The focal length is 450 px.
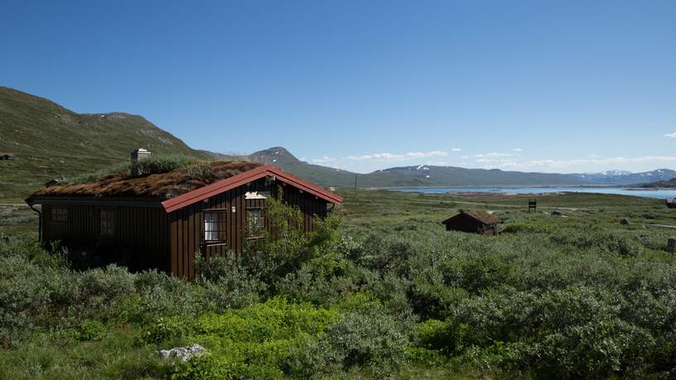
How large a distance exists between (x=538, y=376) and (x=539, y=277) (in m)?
5.26

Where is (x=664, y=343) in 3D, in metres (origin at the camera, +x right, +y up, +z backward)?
(5.79, -2.72, -8.06)

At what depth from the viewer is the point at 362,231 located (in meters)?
29.4

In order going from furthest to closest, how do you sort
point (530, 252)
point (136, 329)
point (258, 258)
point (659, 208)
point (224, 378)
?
point (659, 208) > point (530, 252) > point (258, 258) > point (136, 329) > point (224, 378)

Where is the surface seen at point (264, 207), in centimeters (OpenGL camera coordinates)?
(-255, -60, -1580)

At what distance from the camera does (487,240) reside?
824 inches

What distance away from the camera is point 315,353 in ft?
26.5

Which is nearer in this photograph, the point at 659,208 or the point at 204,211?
the point at 204,211

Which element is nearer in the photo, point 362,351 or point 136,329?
point 362,351

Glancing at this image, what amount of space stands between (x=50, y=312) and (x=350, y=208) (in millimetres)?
69585

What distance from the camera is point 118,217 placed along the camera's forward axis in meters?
15.8

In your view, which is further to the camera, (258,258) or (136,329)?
(258,258)

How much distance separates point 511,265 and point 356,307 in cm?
538

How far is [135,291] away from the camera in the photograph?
1207 cm

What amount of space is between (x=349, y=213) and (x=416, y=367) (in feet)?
195

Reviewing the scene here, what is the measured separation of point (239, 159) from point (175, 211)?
6.44 meters

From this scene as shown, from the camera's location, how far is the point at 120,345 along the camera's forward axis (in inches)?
358

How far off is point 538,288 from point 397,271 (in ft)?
14.3

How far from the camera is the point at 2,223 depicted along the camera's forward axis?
36312 millimetres

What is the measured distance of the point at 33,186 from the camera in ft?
230

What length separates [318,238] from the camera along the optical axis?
14.2 meters

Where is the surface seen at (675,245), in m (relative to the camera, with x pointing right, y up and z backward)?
(17.07, -2.81, -23.00)

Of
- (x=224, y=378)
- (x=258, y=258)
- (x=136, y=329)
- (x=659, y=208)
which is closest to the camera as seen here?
(x=224, y=378)
